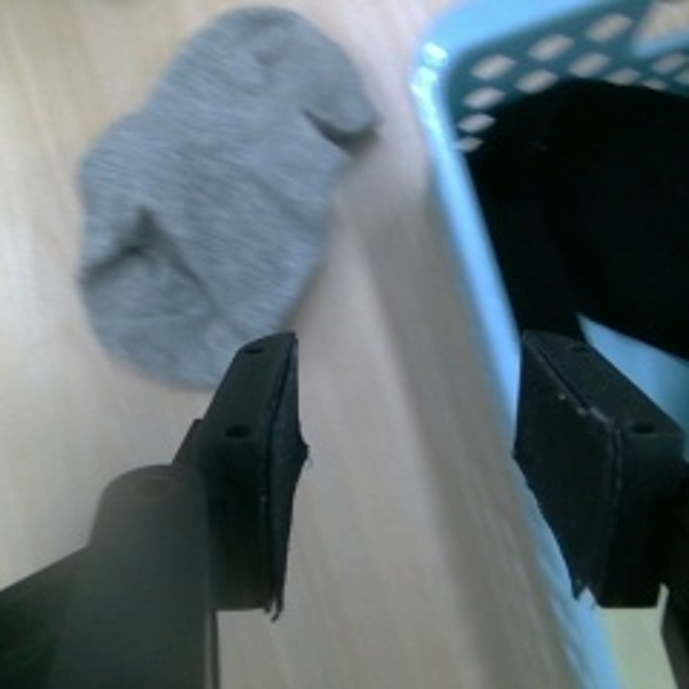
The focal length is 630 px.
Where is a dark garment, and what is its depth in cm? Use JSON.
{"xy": [670, 202], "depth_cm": 20.7}
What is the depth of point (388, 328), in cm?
22.1
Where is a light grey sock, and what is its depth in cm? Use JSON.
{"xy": [211, 170], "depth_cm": 20.0}
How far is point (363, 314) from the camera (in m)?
0.222
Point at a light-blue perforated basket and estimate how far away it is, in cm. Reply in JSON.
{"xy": [506, 47], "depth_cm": 14.7}
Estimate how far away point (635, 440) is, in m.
0.070
